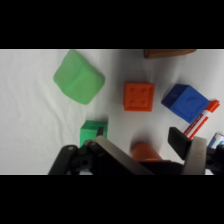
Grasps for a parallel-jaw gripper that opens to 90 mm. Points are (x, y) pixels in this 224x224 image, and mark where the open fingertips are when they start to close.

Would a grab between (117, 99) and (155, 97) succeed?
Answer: Yes

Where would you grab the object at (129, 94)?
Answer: [[119, 94], [154, 96]]

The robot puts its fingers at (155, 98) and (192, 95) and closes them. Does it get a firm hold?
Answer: No

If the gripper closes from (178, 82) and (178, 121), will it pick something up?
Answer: Yes

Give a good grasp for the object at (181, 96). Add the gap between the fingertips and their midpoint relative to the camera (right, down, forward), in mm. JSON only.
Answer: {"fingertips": [[171, 120], [196, 86]], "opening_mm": 88, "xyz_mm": [159, -21, 269]}

